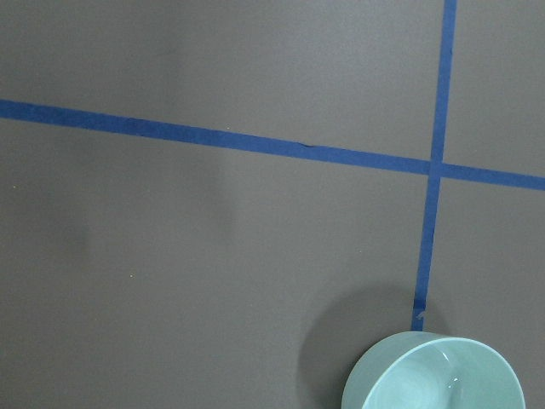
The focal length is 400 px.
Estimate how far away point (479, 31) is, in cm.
28.2
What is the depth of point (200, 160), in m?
0.245
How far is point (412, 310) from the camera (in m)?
0.282
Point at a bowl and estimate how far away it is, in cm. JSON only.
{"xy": [415, 370], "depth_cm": 27.9}
